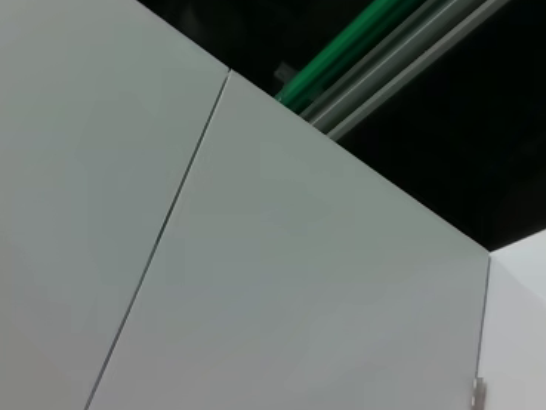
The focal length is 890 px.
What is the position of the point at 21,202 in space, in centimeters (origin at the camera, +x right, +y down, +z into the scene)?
(-21.4, -0.3, 76.3)

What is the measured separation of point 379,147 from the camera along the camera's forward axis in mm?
3048

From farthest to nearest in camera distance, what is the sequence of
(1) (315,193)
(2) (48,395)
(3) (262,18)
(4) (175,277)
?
(3) (262,18)
(1) (315,193)
(4) (175,277)
(2) (48,395)

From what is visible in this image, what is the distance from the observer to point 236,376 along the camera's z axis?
81.6 centimetres

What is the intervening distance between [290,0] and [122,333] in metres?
2.028

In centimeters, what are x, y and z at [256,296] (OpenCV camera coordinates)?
(-1.6, 8.8, 86.5)

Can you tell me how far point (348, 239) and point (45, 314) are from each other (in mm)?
358

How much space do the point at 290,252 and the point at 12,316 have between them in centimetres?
30.0

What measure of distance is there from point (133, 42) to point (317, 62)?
1.598m

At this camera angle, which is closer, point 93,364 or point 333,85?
point 93,364

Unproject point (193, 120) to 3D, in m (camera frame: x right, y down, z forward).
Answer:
(-0.082, -0.086, 0.909)

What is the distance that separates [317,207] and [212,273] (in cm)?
16.7

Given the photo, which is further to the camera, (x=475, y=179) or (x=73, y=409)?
(x=475, y=179)

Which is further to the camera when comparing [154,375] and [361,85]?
[361,85]

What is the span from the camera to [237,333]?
0.836 meters

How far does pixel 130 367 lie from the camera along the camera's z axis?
760 mm

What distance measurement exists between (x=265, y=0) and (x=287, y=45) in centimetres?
15.7

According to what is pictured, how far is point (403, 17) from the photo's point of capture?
7.573 ft

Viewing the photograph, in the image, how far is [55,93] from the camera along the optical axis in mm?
825

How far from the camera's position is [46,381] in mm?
714

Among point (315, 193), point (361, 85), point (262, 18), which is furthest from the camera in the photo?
point (262, 18)

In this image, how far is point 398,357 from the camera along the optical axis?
36.92 inches

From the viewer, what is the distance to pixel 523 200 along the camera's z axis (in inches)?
118.42
